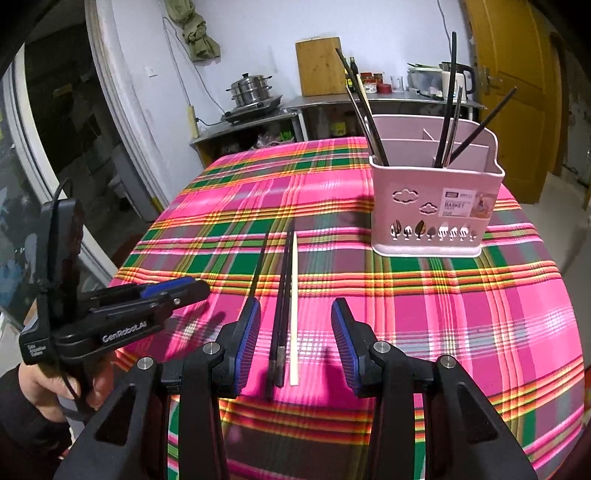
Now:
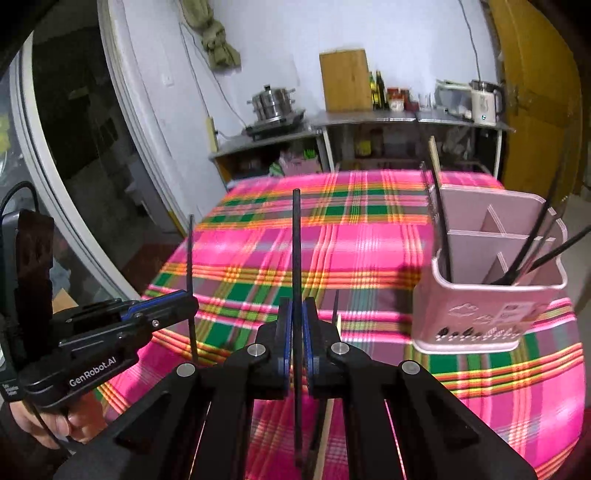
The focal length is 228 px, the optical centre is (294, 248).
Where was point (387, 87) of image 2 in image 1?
[360, 71]
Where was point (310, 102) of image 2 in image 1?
[287, 89]
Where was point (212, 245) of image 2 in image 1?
[196, 202]
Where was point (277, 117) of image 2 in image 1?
[255, 102]
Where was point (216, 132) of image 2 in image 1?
[197, 119]
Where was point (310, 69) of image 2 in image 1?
[287, 59]
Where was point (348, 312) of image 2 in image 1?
[313, 231]
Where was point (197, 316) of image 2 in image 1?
[181, 254]
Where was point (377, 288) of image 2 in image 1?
[338, 212]
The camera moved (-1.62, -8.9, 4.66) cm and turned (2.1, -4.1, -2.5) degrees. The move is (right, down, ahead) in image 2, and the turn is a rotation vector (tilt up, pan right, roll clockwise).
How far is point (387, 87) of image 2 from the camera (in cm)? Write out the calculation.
In image 1: (360, 71)
Lens distortion: too large to triangulate
Depth ~ 111.8 cm
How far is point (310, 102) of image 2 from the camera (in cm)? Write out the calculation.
In image 1: (287, 89)
Lens distortion: too large to triangulate
Depth ~ 137.1 cm
